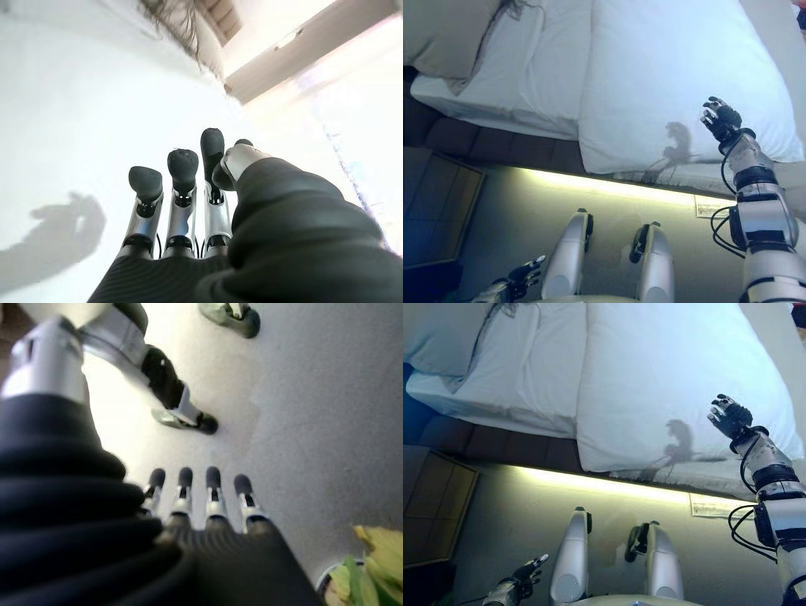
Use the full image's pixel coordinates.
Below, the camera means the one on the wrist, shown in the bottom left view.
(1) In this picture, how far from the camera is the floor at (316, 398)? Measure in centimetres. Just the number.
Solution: 50.8
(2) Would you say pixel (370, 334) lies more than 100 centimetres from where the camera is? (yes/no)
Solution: no
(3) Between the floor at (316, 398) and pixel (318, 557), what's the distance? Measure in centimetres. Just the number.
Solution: 42.9
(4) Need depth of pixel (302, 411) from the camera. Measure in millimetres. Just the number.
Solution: 512
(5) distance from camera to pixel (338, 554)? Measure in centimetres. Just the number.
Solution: 50.3
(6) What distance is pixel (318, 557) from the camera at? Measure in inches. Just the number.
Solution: 20.1
